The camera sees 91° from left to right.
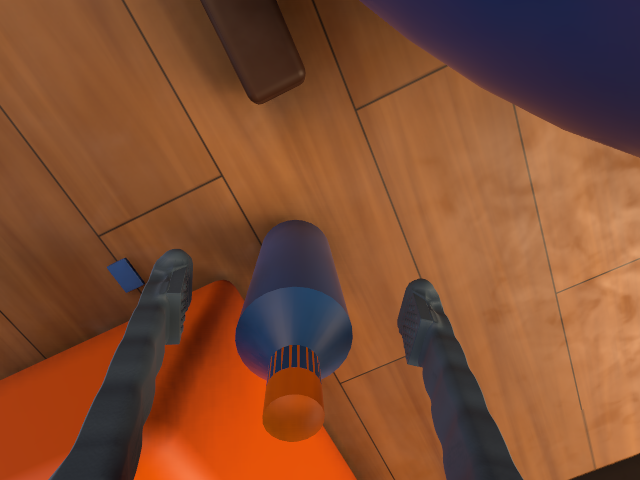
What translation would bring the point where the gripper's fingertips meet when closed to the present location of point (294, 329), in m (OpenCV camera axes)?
(0.001, 0.007, -0.051)

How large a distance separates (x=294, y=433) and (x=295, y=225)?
13.8 centimetres

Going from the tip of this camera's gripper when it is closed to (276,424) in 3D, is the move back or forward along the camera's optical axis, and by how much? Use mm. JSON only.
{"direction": "back", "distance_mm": 77}

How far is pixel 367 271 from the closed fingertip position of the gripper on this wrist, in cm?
8.8

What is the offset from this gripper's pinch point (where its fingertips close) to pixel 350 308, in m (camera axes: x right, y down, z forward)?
(0.035, 0.028, 0.084)

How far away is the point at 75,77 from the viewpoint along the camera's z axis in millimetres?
192

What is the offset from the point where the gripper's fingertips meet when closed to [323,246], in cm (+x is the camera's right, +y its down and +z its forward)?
(1.3, -2.4, 2.4)

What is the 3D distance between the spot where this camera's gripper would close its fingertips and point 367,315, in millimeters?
106

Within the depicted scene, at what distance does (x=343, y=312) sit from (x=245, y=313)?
42 millimetres

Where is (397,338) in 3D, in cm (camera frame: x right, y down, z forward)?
(6.6, 8.4, 27.1)

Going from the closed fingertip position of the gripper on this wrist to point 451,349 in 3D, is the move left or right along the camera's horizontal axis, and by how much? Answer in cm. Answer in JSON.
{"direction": "right", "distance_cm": 6.2}

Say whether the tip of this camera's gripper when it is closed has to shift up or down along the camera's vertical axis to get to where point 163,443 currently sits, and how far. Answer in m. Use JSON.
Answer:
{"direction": "down", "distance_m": 0.047}

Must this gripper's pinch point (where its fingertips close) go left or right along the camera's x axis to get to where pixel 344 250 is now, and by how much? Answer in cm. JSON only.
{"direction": "right", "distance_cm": 2.9}

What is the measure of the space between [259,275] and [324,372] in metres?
0.055

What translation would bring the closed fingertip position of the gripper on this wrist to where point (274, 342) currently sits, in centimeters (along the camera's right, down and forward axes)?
(-0.7, 1.2, -5.2)

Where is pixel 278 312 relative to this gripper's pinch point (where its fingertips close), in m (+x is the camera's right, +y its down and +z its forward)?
(-0.006, 0.001, -0.047)

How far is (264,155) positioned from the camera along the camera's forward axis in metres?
0.214

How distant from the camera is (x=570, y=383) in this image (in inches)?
11.87

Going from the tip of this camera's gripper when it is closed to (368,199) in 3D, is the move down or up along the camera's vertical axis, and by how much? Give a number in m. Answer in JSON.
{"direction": "up", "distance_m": 0.057}

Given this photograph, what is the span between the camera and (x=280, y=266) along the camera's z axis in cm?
15.3
